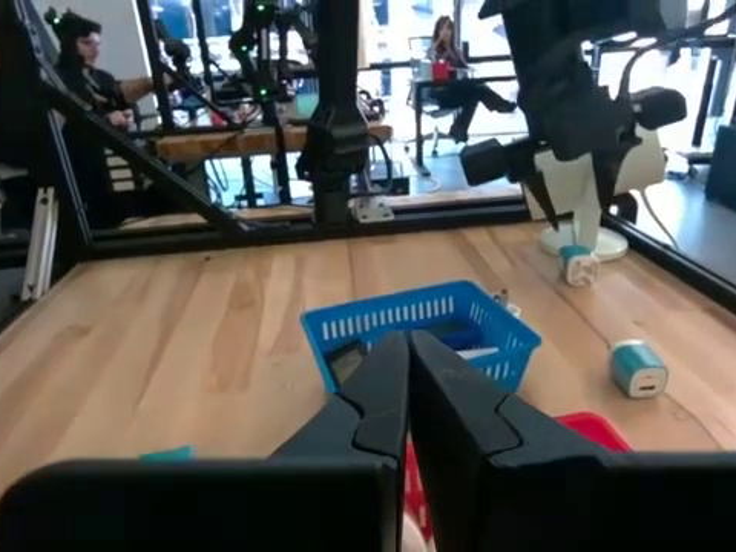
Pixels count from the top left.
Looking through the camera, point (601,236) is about 629 mm away.
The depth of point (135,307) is 553 mm.
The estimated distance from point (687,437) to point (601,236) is 343 mm.
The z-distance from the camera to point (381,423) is 66 mm.
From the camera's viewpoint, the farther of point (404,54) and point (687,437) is point (404,54).
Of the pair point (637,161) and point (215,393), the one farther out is point (637,161).
